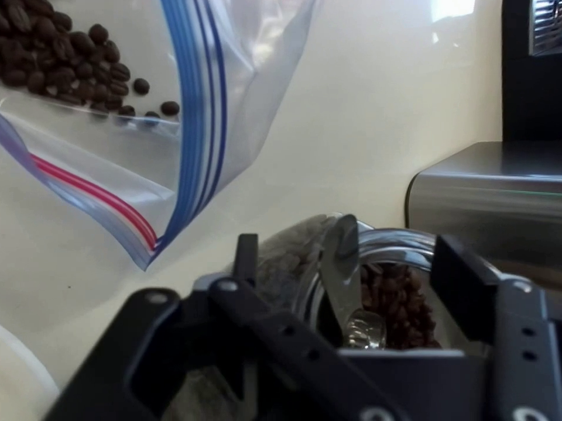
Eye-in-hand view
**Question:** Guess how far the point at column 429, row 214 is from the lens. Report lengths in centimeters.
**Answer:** Roughly 46.4 centimetres from the viewpoint.

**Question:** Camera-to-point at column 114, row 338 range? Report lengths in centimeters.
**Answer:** I'd say 9.6 centimetres.

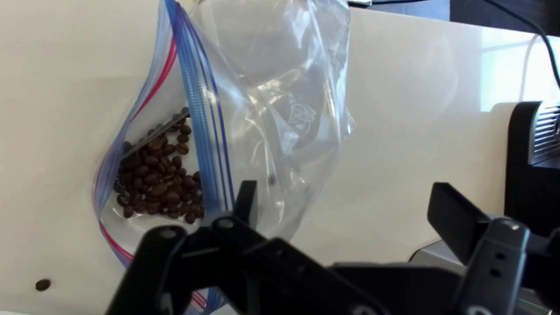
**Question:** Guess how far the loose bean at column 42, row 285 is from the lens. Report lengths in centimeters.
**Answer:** Roughly 21.7 centimetres from the viewpoint.

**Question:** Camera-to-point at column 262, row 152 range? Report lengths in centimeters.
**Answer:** I'd say 19.4 centimetres.

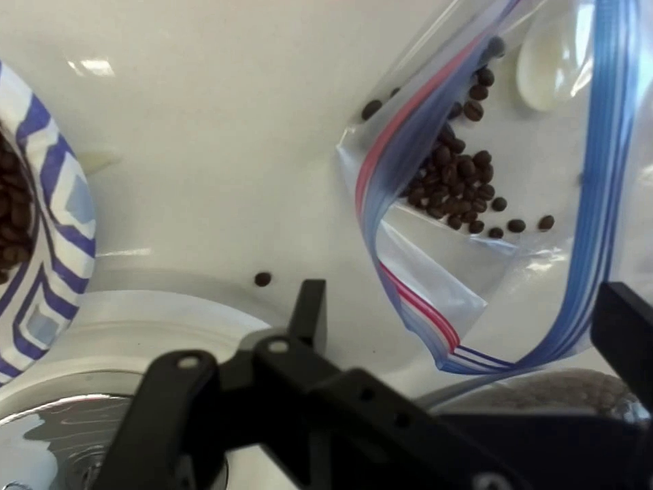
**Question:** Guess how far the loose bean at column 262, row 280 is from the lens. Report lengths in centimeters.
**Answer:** Roughly 24.7 centimetres from the viewpoint.

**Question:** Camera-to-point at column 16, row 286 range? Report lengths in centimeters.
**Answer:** I'd say 20.3 centimetres.

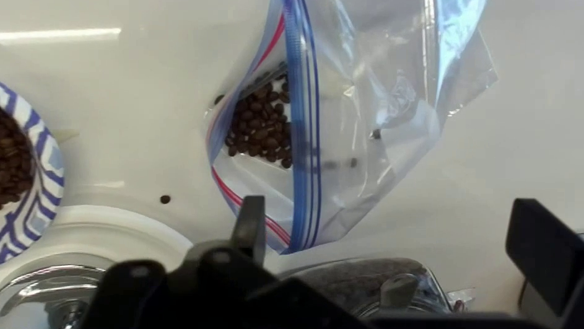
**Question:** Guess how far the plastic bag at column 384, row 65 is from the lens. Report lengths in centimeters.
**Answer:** Roughly 30.1 centimetres from the viewpoint.

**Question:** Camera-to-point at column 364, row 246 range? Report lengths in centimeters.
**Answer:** I'd say 46.0 centimetres.

